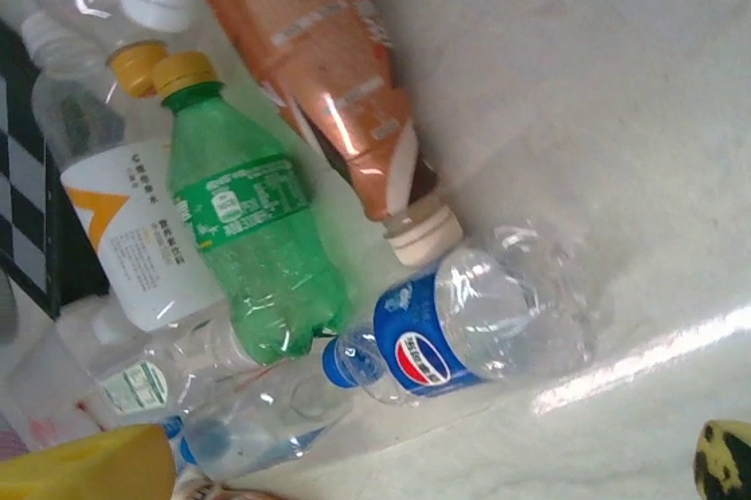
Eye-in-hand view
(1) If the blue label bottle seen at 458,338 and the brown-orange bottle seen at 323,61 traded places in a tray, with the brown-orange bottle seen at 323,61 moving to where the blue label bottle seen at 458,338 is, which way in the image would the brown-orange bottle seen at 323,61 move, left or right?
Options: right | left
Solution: right
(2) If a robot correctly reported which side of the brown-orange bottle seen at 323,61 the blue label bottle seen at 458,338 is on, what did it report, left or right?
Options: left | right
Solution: right
